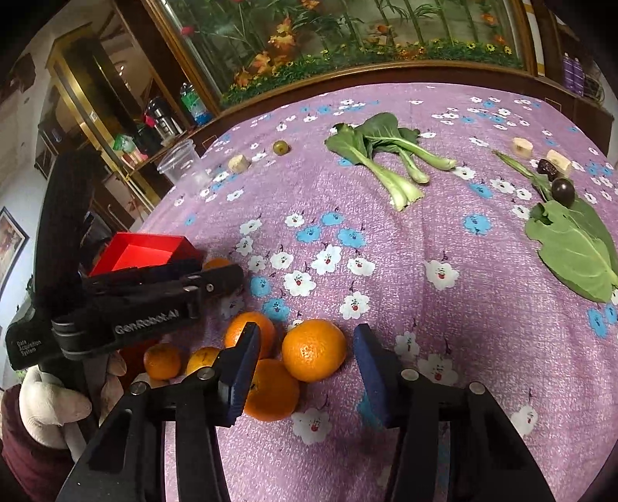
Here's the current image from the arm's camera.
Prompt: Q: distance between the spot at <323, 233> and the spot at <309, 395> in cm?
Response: 12.5 centimetres

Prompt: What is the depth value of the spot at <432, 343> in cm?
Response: 11.5 centimetres

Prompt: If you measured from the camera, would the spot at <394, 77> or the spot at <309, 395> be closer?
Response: The spot at <309, 395>

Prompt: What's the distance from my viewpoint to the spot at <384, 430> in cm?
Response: 9.6 centimetres

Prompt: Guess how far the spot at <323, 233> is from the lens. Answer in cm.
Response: 19.4 centimetres

